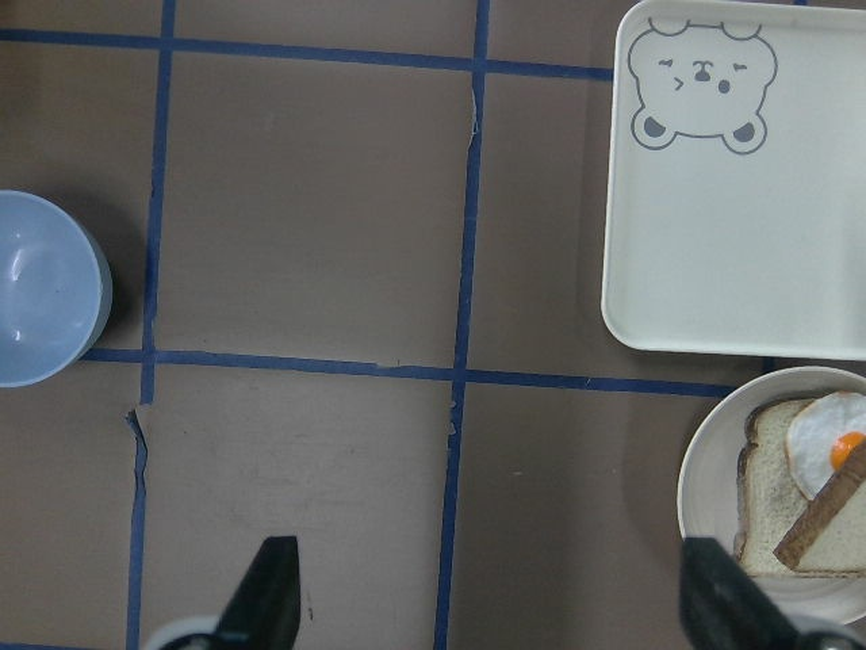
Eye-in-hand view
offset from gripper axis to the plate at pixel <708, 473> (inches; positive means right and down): [+7.8, +3.5]
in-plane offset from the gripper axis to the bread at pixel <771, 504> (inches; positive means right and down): [+9.5, +4.3]
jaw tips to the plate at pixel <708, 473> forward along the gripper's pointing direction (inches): 12.4
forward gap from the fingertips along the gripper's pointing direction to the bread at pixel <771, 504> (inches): 11.9
